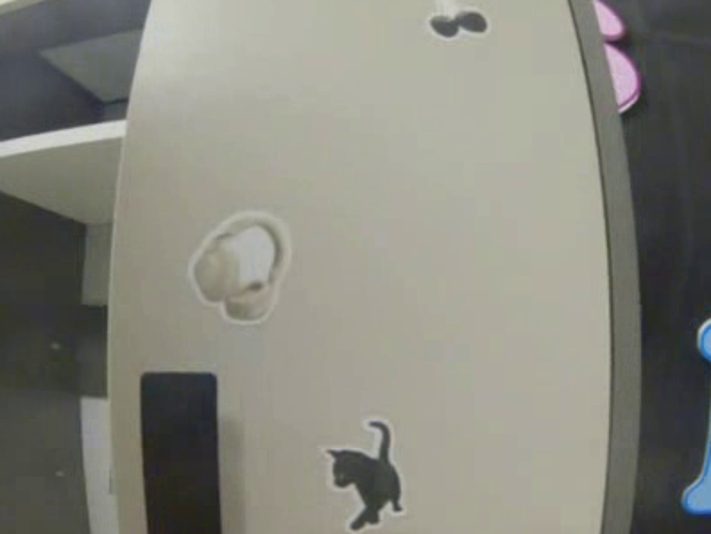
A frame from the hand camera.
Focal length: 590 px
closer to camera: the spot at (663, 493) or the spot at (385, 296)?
the spot at (385, 296)

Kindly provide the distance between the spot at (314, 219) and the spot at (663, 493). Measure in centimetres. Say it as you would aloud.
seventy-two centimetres

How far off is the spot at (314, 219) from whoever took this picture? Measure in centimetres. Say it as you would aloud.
twenty-eight centimetres

